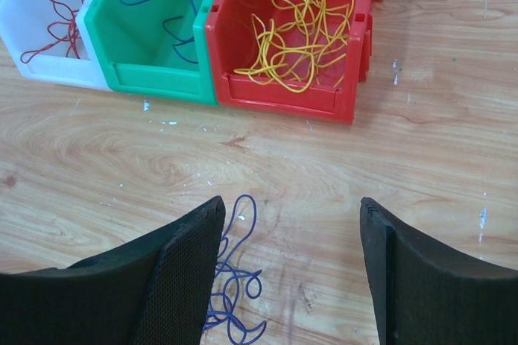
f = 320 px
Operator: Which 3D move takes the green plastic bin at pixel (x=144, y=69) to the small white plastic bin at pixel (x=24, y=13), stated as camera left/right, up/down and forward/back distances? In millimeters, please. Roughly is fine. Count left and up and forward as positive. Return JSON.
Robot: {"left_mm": 142, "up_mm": 68, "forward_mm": 37}
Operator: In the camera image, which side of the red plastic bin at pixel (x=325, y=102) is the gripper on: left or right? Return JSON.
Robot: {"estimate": "left"}
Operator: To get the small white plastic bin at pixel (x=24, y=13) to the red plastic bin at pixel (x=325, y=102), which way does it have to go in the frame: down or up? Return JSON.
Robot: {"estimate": "down"}
